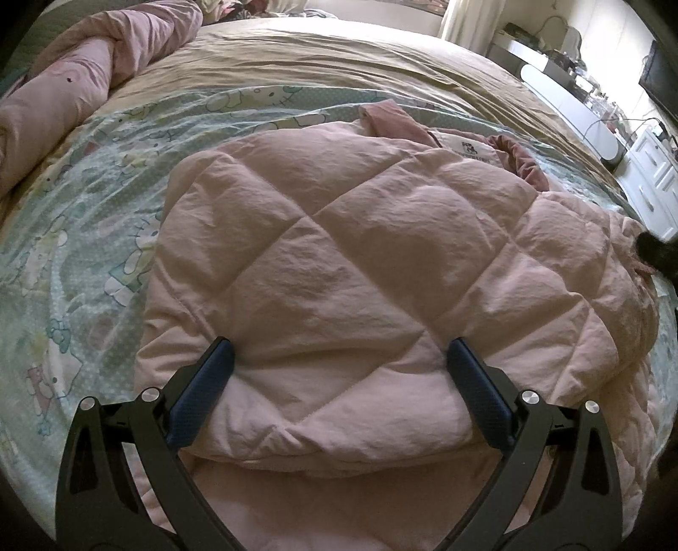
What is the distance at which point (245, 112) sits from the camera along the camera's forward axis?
0.930 feet

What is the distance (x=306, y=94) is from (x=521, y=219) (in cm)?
31.5

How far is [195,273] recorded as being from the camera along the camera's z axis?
0.104 meters

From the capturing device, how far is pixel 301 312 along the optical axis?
0.330 feet

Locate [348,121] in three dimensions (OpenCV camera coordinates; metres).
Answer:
(0.012, -0.174, 0.269)

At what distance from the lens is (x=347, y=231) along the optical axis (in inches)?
4.40

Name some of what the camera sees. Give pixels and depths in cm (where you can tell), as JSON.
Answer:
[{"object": "pink quilted jacket", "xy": [360, 271], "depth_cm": 10.9}, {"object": "beige bedspread", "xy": [339, 59], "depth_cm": 43.0}, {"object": "white drawers", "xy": [653, 186]}, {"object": "pale green cartoon-print sheet", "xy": [85, 203]}, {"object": "rolled pink duvet", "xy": [85, 80]}]

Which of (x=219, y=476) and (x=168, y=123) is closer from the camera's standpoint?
(x=219, y=476)

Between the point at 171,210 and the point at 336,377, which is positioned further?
the point at 171,210

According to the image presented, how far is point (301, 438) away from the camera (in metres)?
0.077

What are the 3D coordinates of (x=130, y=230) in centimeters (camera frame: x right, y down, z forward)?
(-19.4, -3.8, 18.5)

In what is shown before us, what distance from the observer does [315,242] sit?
0.110m

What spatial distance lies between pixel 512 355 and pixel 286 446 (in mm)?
99

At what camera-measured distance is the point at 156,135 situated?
256 mm

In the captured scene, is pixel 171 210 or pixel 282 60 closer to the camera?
pixel 171 210

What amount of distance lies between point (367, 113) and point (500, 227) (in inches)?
6.54

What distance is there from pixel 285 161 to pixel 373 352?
4.07 inches

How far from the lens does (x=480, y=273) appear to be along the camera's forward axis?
0.108 m
